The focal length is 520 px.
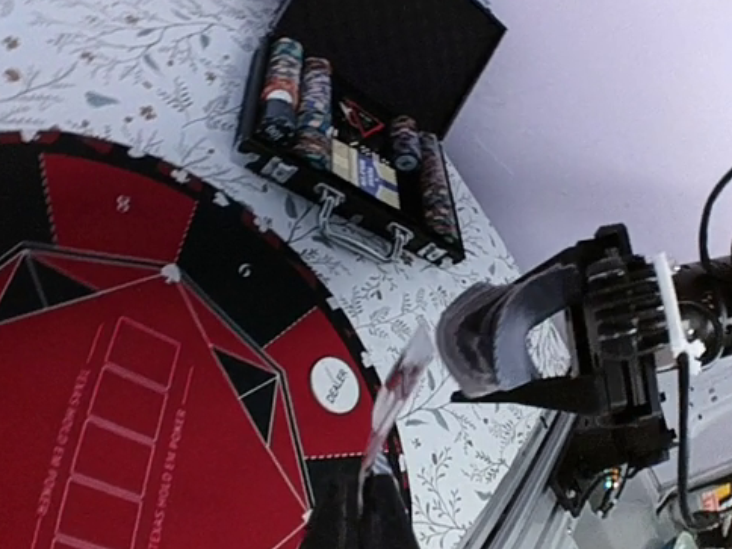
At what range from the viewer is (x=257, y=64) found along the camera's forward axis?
0.517 metres

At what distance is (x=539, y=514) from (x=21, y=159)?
0.597 m

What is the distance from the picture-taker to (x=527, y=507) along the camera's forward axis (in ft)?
1.660

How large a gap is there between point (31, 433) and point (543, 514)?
51.0 cm

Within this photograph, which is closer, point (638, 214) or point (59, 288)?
point (59, 288)

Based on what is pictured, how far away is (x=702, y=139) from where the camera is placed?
614 mm

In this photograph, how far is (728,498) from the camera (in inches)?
32.97

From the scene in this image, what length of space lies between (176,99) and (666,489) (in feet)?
3.180

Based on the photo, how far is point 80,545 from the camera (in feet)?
0.745

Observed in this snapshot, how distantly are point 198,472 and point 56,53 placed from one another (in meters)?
0.360

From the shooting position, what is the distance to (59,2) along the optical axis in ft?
1.264

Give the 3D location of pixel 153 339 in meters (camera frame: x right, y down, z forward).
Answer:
(-0.140, 0.045, 0.321)

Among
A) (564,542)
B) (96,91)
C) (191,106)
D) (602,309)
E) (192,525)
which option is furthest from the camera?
(564,542)

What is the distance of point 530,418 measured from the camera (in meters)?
0.597

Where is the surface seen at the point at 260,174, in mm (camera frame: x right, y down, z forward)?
(-100, -94, 474)

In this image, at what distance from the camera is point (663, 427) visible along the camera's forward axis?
0.506 m

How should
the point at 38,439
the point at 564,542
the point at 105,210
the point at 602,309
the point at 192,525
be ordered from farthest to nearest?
1. the point at 564,542
2. the point at 105,210
3. the point at 192,525
4. the point at 38,439
5. the point at 602,309

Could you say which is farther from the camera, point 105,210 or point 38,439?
point 105,210

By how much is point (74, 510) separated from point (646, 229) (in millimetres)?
768

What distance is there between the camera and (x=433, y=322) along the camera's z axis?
55.3cm

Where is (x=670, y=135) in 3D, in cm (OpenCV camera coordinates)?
(44.4, -19.4, 64.0)

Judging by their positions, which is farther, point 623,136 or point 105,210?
point 623,136

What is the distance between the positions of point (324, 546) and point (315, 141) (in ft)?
1.483
